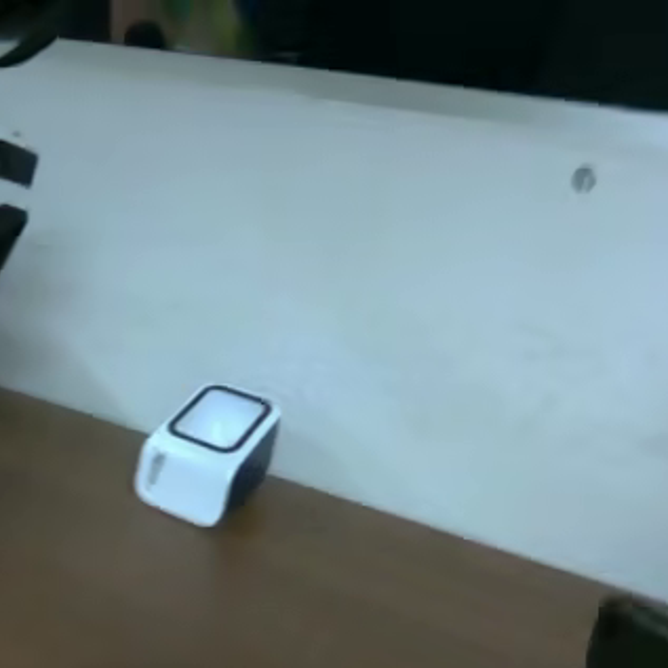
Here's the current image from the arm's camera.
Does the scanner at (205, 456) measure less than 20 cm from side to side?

yes

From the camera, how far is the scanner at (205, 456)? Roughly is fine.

0.58 m or so.

